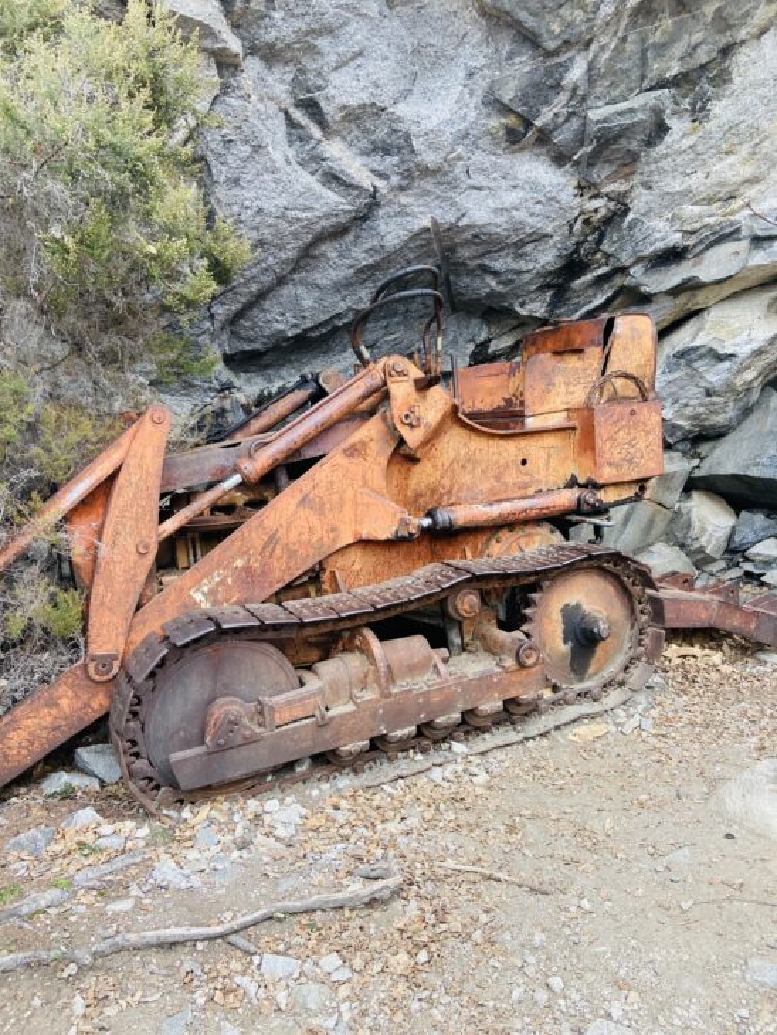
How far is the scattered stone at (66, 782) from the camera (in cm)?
386.3
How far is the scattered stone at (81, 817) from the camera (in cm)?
349.2
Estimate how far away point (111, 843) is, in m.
3.352
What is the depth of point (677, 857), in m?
3.250
